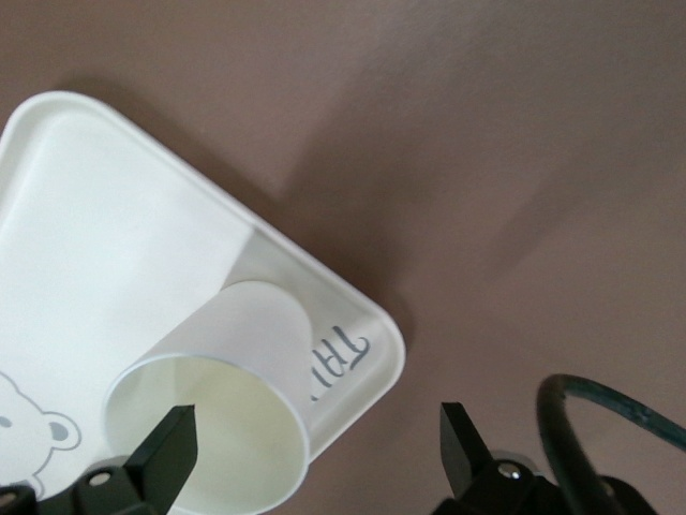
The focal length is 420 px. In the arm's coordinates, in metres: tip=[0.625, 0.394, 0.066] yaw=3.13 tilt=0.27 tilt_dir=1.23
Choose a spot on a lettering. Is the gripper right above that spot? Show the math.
Lettering: pixel (338, 359)
Going straight down, the gripper lands at: (318, 410)
Error right in the image ≈ 0.002 m
Error up in the image ≈ -0.019 m (measured in the arm's xy plane; from this camera angle, the point appears above the landing spot)
Image right, in the arm's axes = (cos(yaw), sin(yaw)) = (cos(3.13), sin(3.13)) = (-1.000, 0.012)
Image up, in the arm's axes = (-sin(yaw), cos(yaw)) = (-0.012, -1.000)
Move = error right * image right + error up * image up = 0.002 * (-1.000, 0.012) + (-0.019) * (-0.012, -1.000) = (-0.002, 0.019) m
Goal = tip + move = (0.625, 0.394) + (-0.002, 0.019) = (0.623, 0.413) m
Length of the move = sqrt((-0.002)^2 + 0.019^2) = 0.019 m
Lined up (within 0.02 m)? 0.019 < 0.02, so yes
